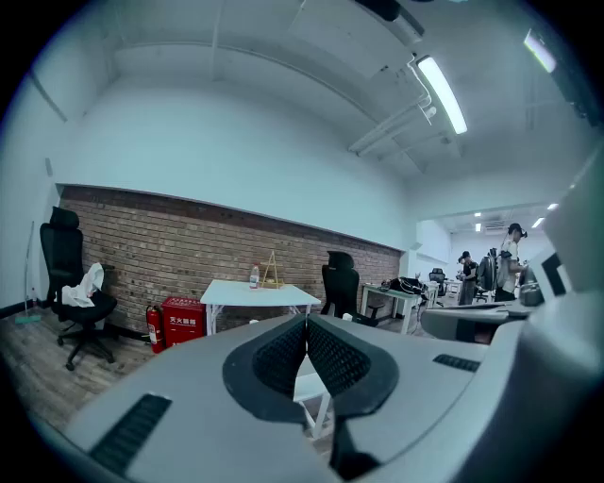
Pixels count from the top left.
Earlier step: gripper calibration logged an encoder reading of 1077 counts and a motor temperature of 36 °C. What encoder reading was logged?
1077 counts
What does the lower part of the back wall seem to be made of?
It seems to be made of brown brick.
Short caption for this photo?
Gripper's fisheye view of an office
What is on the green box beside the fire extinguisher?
The box beside the fire extinguisher is red, not green, and it has white writing on it.
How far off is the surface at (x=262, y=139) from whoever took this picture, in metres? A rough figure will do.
1.3 m
